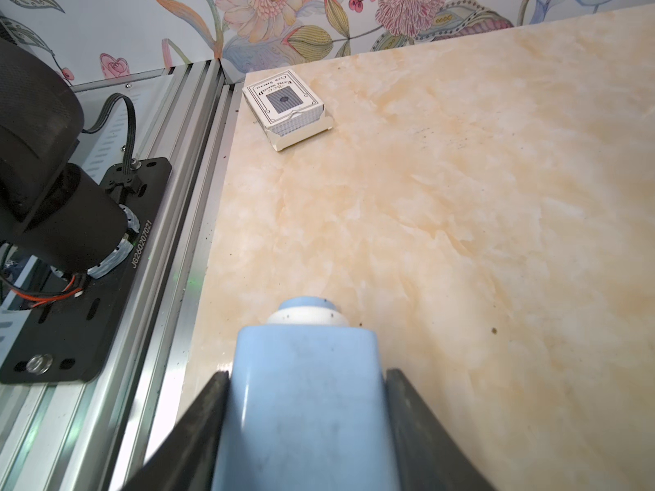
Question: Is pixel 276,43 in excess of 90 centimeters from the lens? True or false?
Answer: false

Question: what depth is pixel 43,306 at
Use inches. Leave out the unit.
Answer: 7.6

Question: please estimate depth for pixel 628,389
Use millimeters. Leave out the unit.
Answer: 152

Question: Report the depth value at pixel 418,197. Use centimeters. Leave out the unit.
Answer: 22.6

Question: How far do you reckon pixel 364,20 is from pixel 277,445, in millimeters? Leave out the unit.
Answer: 480

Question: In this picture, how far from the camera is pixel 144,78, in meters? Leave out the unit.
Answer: 0.407

